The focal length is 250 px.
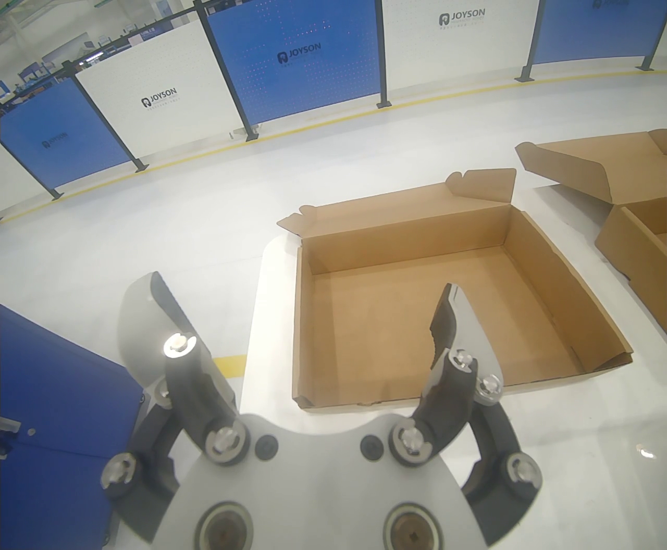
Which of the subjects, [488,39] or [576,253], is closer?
[576,253]

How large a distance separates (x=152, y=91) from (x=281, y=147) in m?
1.482

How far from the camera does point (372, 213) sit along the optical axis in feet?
1.606

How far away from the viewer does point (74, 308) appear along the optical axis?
1.676 meters

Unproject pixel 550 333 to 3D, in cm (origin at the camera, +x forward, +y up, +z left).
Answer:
(28.2, -7.1, -26.9)

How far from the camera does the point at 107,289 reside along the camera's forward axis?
173.7 centimetres

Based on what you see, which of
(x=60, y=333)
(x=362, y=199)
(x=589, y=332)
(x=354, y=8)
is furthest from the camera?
(x=354, y=8)

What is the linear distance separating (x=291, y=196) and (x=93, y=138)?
2798mm

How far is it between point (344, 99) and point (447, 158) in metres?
1.520

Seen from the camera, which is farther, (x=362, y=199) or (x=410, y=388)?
(x=362, y=199)

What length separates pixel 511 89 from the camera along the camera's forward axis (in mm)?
2432

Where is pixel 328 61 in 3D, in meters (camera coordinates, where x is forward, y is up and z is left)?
(2.370, 2.104, -0.050)

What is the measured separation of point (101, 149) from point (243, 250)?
2835 mm

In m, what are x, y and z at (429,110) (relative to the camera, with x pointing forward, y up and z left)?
(2.446, 1.658, -1.072)

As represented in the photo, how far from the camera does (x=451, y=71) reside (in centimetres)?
247.6

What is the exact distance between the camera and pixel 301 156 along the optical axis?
2351mm

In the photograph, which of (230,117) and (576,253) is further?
(230,117)

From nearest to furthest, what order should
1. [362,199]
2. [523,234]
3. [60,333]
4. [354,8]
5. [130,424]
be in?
[523,234] < [362,199] < [130,424] < [60,333] < [354,8]

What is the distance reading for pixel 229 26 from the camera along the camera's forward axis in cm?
209.8

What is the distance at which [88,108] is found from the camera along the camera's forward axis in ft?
8.184

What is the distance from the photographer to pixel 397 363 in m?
0.302

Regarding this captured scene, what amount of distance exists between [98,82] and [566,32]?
15.713ft

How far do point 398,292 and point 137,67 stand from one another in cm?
343.6
